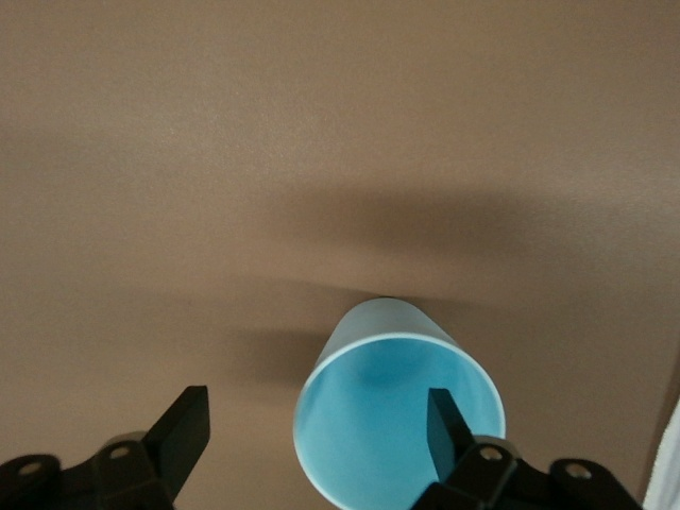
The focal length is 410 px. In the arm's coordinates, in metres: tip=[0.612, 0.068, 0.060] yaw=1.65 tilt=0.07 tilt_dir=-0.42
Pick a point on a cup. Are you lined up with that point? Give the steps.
Cup: pixel (359, 429)
Spot straight below the gripper: (317, 415)
Offset right in the picture ≈ 0.016 m
Offset up in the picture ≈ -0.021 m
Picture right, in the arm's axes = (cos(yaw), sin(yaw)) = (cos(1.65), sin(1.65)) = (-0.079, 0.997)
Picture up, in the arm's axes = (-sin(yaw), cos(yaw)) = (-0.997, -0.079)
Move = offset right × picture right + offset up × picture up = 0.016 × (-0.079, 0.997) + (-0.021) × (-0.997, -0.079) = (0.020, 0.018) m
Goal = tip + move = (0.612, 0.068) + (0.020, 0.018) = (0.632, 0.086) m
Distance to move = √(0.020² + 0.018²) = 0.027 m
Lined up (within 0.02 m)? 0.027 ≥ 0.02, so no
